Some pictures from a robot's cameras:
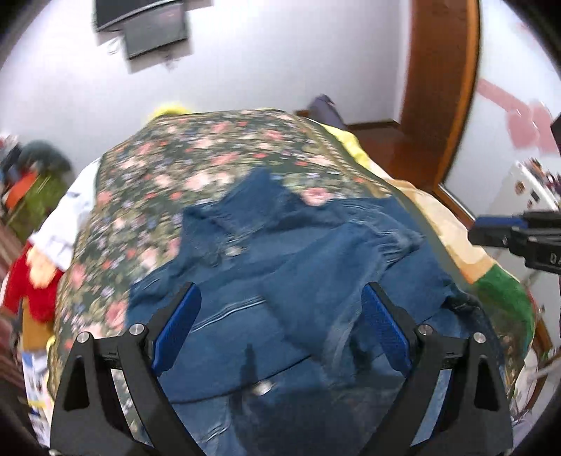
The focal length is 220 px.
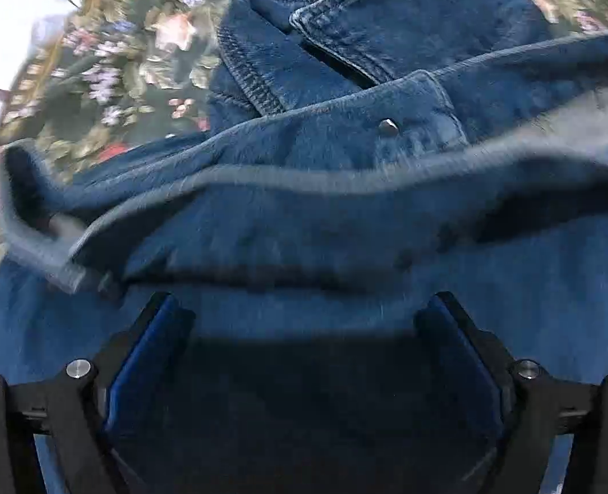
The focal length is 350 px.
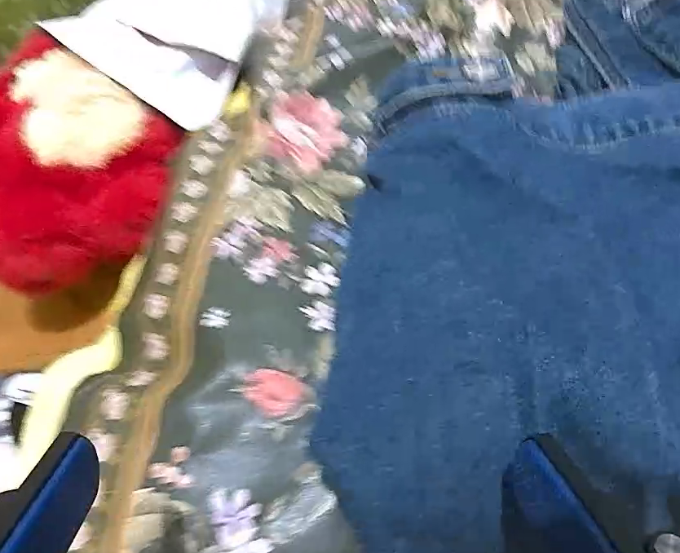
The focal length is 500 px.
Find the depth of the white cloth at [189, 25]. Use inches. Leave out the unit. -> 15.7
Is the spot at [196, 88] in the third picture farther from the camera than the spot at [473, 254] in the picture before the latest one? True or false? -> true
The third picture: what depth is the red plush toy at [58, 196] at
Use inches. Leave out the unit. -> 12.2
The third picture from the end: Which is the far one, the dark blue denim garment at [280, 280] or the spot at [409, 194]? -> spot at [409, 194]
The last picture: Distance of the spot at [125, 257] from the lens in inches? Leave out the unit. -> 13.3
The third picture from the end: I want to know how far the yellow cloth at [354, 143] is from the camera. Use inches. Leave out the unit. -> 21.0
